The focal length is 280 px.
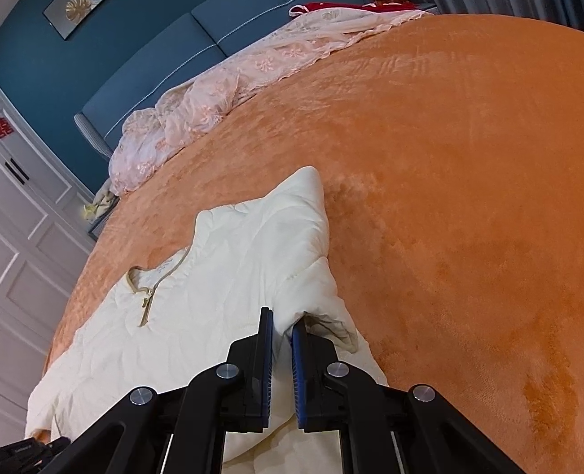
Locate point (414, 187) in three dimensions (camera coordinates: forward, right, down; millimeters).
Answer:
(236, 112, -46)

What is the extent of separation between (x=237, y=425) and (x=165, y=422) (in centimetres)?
2.0

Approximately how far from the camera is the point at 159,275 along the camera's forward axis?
356 millimetres

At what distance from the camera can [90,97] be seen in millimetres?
1256

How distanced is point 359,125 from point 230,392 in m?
0.387

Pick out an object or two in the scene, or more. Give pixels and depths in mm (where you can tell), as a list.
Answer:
- pink lace cover (233, 77)
- blue headboard (171, 40): 1174 mm
- sleeve cuff (333, 328)

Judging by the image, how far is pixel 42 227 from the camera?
1.162 meters

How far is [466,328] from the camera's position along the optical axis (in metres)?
0.135

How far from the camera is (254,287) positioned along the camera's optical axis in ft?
0.660

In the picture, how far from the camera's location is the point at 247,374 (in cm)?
7.6

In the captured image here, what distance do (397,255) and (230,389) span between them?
165mm

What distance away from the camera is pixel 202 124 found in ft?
3.331

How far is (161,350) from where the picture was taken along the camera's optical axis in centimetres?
24.1

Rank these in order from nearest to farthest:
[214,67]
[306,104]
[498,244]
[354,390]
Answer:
[354,390] < [498,244] < [306,104] < [214,67]

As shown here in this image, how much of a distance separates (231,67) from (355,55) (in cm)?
57.2

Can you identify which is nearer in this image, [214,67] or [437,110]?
[437,110]

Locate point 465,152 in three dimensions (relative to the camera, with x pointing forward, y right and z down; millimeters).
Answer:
(228, 171, -85)
